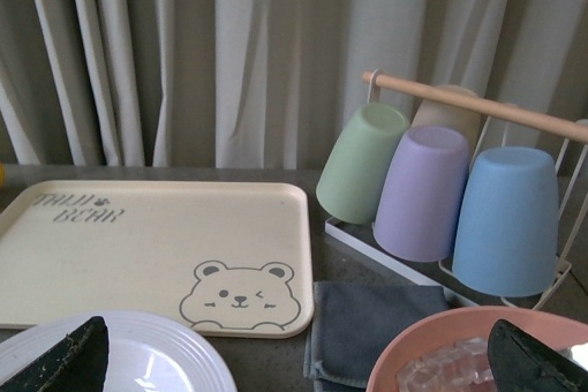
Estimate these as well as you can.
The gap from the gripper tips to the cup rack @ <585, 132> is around 38.3 cm.
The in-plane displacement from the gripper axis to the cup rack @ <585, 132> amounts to 25.3 cm to the right and 4.6 cm down.
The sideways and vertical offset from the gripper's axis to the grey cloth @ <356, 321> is 7.6 cm to the right and 20.5 cm down.
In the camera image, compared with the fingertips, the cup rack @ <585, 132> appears higher.
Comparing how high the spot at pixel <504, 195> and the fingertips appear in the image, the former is higher.
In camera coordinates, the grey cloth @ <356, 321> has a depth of 40.7 cm.
